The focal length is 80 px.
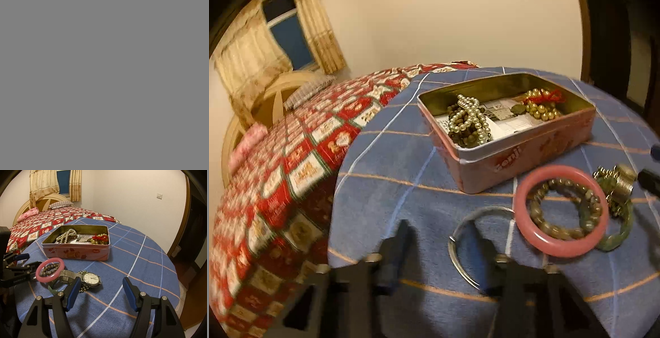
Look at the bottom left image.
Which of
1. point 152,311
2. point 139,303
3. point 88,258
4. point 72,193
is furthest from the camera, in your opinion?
point 72,193

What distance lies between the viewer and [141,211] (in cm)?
106.9

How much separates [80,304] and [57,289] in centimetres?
5.9

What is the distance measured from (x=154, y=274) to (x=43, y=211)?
2.36m

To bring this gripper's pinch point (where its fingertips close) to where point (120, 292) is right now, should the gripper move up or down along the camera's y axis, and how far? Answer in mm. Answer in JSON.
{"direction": "down", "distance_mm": 32}

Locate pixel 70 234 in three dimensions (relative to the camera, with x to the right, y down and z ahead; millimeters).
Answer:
(-112, -87, 269)

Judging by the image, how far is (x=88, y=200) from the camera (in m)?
2.01

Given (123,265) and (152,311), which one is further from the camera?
(123,265)

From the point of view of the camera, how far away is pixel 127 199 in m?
1.19

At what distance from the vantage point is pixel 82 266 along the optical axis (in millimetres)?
196

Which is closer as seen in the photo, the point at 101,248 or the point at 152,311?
the point at 152,311

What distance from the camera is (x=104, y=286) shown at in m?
0.16

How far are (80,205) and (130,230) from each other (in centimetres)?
235.4

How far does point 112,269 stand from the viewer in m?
0.19

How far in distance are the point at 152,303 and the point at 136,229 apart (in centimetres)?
152.2

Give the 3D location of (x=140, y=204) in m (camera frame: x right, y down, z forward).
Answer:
(0.684, -0.938, 1.012)

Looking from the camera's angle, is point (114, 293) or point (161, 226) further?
point (161, 226)

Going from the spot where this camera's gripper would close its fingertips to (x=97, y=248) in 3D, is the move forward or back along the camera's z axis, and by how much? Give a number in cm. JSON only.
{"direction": "forward", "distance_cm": 6.0}

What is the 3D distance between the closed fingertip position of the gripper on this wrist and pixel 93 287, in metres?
0.02

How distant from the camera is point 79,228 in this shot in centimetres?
30.4

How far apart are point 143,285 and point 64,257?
21.9 centimetres

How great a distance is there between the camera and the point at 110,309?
117 mm

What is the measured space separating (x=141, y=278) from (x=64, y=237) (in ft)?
0.88

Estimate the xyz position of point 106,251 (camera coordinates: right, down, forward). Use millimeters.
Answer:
(12, -16, 195)

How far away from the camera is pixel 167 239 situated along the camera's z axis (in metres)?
0.87

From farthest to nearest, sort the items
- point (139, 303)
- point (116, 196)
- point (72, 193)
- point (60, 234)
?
point (72, 193) > point (116, 196) > point (60, 234) > point (139, 303)

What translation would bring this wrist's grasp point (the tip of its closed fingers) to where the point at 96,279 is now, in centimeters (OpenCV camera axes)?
(-1.0, 0.4, 1.6)
